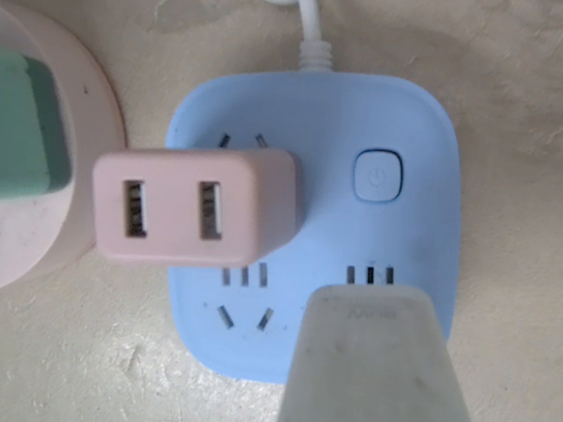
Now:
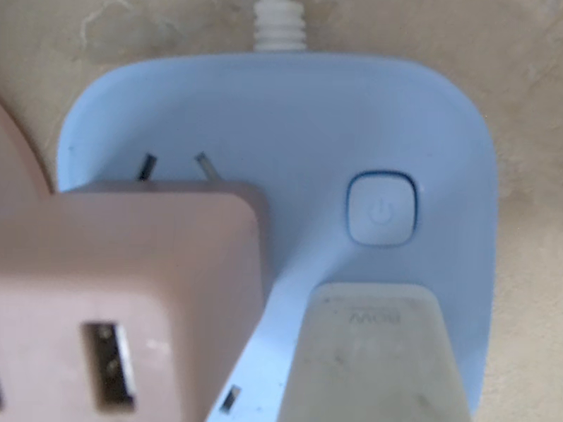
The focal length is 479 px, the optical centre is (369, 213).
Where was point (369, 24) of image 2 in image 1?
[349, 0]
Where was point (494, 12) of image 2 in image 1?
out of view
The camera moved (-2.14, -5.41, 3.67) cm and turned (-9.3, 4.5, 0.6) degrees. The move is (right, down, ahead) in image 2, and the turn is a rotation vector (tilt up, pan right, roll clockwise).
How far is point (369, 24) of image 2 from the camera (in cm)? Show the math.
Match in image 1: (349, 0)
Lens distortion: small, but non-square pixels can throw off triangulation
Estimated depth: about 12.2 cm
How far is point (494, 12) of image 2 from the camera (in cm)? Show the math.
Match in image 1: out of view, so can't triangulate
Estimated depth: about 12.1 cm
